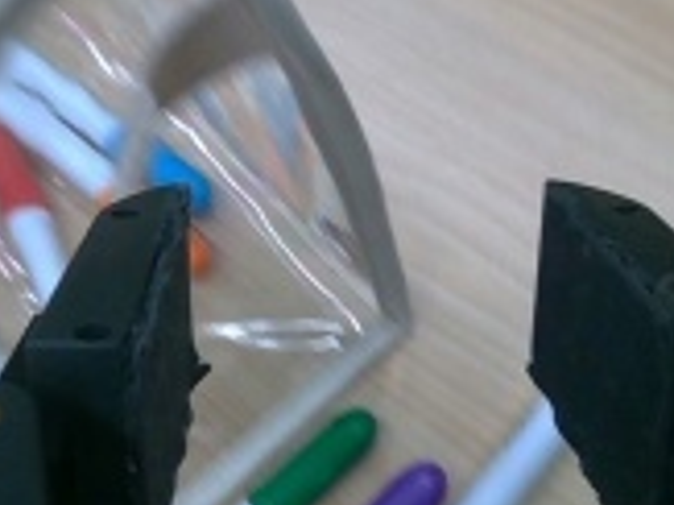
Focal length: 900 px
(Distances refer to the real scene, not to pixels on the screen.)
The estimated distance from the spot at pixel (337,287) to the spot at pixel (618,163) is 11 centimetres.
In camera coordinates, the spot at pixel (337,287) has a depth of 32 centimetres.
Between the spot at pixel (22,320) and the spot at pixel (31,490), the lens is nearest to the spot at pixel (31,490).
Straight-line distance, the spot at pixel (10,213) to the spot at pixel (31,490): 29 centimetres.
Relative to the camera, the spot at pixel (10,213) sits at a depth of 33 centimetres.
Going straight from the spot at pixel (225,225) to the spot at pixel (22,320) covers 8 centimetres.
Seen from the camera, the spot at pixel (225,225) lies at a depth of 34 centimetres.
